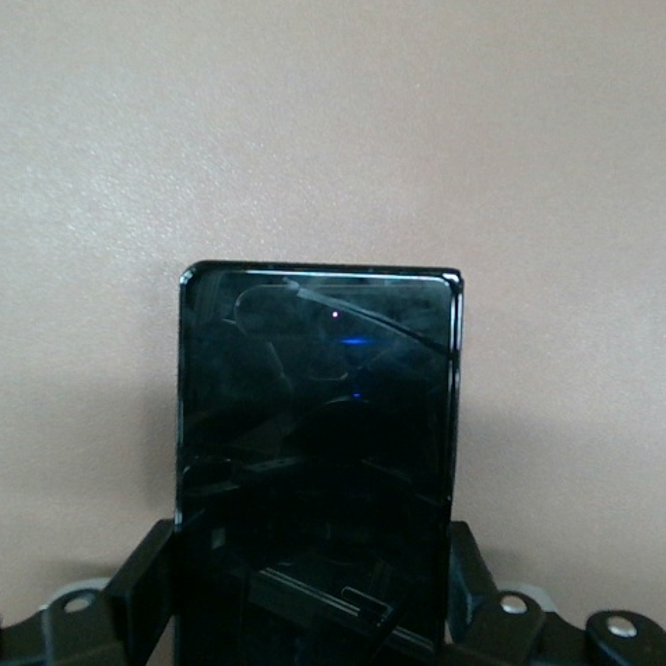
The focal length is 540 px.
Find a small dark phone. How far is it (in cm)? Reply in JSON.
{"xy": [318, 371], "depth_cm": 12.6}
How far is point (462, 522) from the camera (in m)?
0.155
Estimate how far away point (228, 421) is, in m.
0.127
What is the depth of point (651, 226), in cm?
16.8
